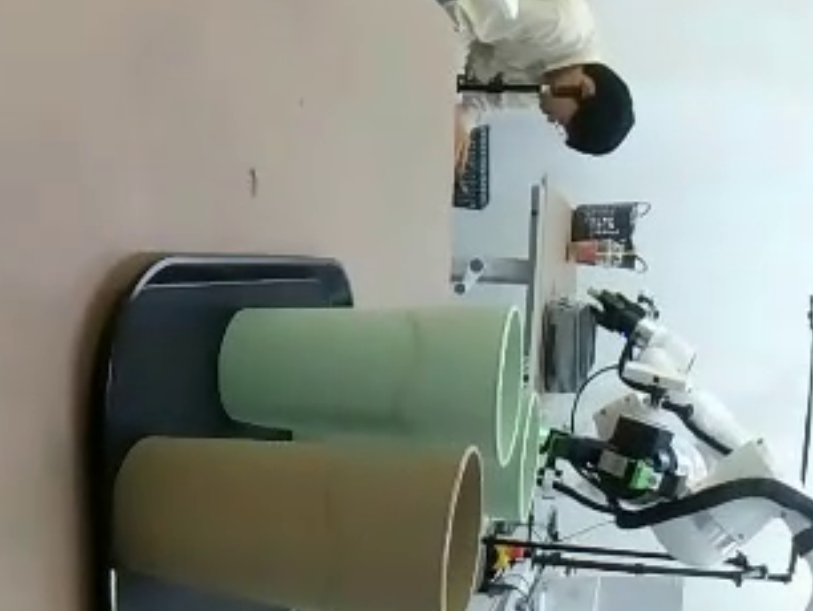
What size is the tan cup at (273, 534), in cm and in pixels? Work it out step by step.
Actual size: about 16.6 cm
Edge pixels: (116, 527), (477, 545)
Apparent size = sqrt((477 - 116)^2 + (545 - 527)^2) = 361 px
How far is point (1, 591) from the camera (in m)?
0.352
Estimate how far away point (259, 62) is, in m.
0.547
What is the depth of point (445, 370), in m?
0.479
